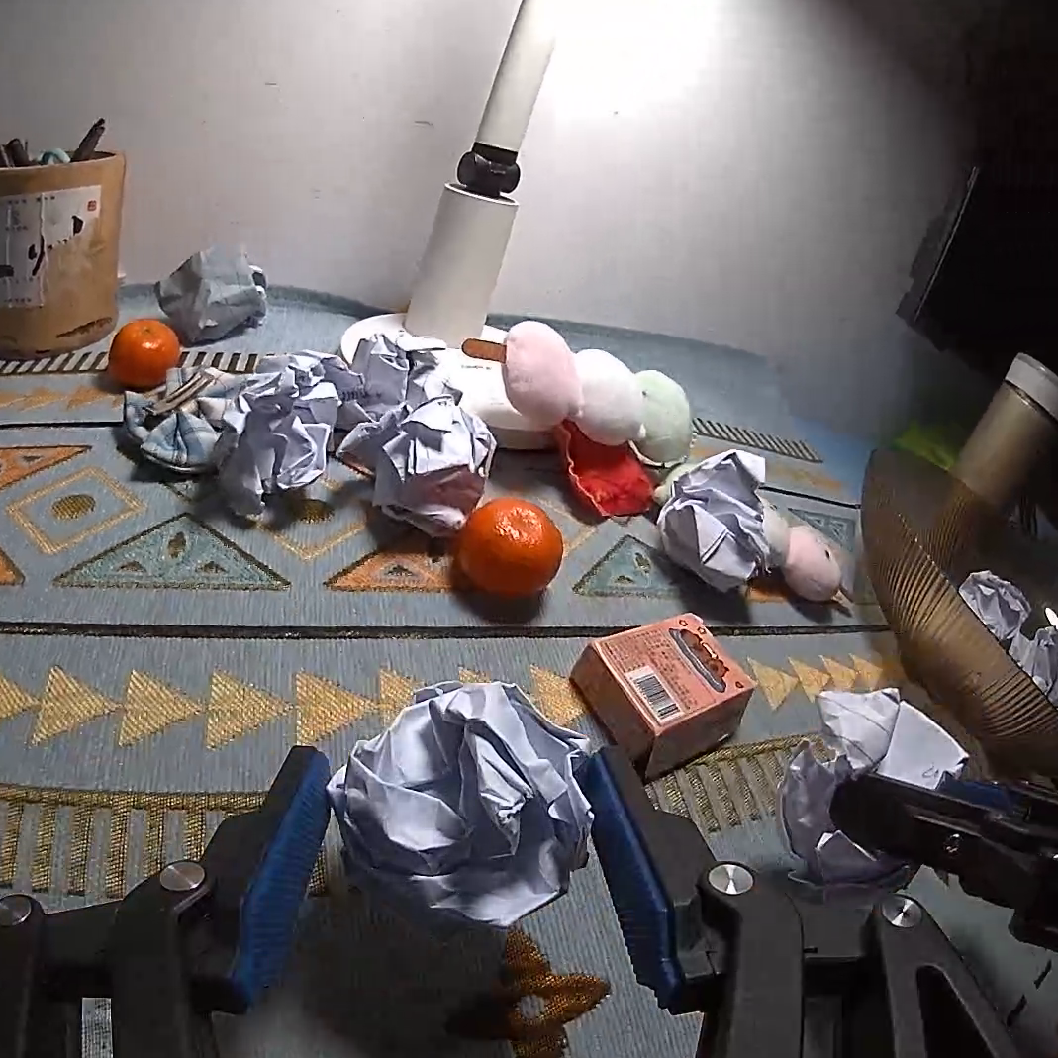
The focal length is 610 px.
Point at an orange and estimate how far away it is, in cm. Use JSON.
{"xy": [506, 547], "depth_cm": 21.2}
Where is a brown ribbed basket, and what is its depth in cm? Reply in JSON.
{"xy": [929, 529], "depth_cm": 35.8}
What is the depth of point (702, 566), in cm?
24.6
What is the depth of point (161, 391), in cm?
27.9
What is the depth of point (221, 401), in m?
0.264
